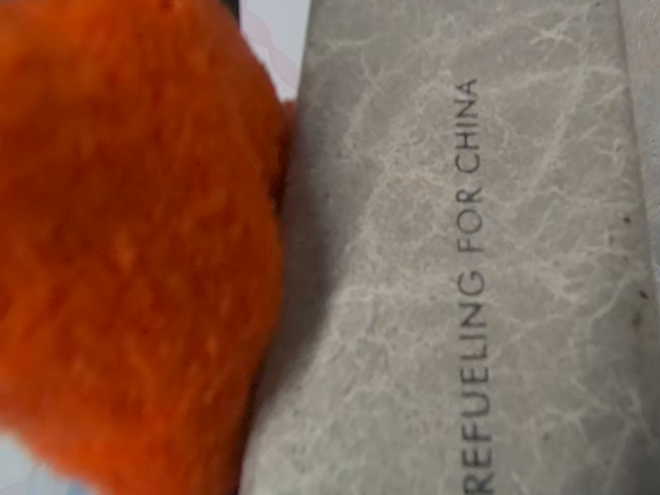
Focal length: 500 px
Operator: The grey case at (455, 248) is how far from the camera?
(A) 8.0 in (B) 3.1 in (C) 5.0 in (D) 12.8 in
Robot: B
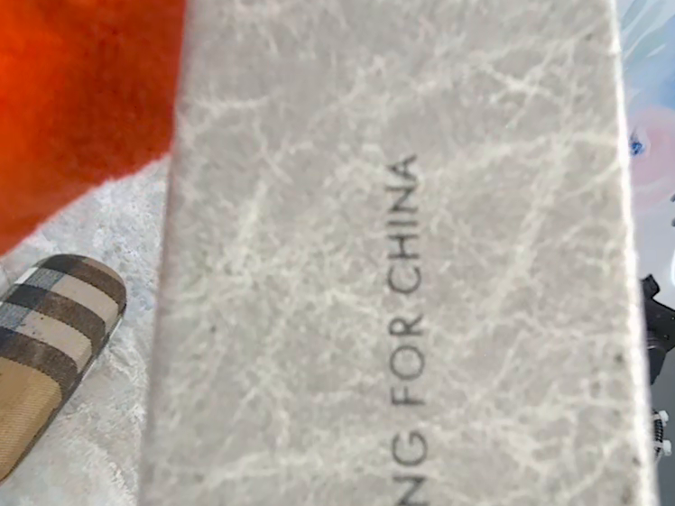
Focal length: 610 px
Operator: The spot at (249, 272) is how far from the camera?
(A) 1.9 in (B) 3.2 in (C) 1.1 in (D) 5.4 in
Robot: B
